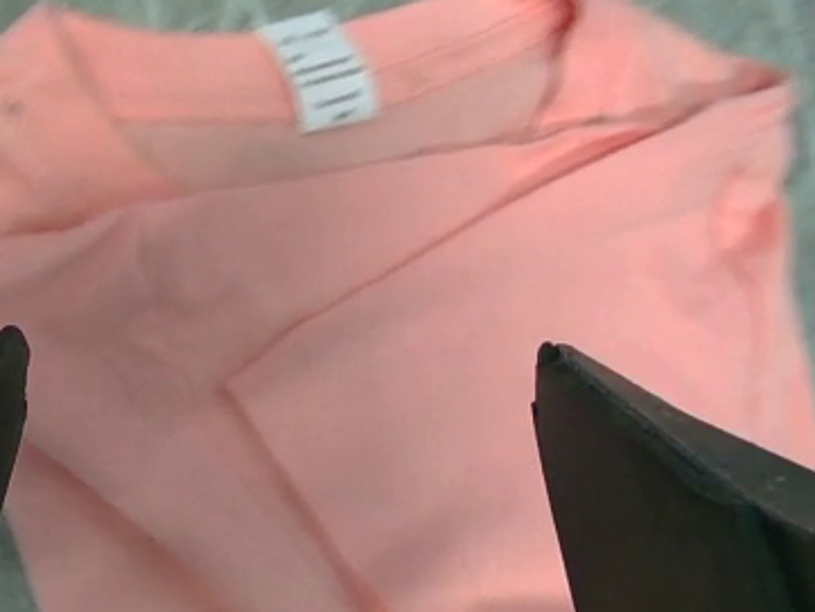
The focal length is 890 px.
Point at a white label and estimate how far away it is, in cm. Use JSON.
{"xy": [332, 84], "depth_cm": 25.5}
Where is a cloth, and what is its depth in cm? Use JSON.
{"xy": [283, 520], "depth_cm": 23.4}
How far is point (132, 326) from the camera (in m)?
0.22
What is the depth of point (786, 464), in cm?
9.4
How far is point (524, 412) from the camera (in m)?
0.26
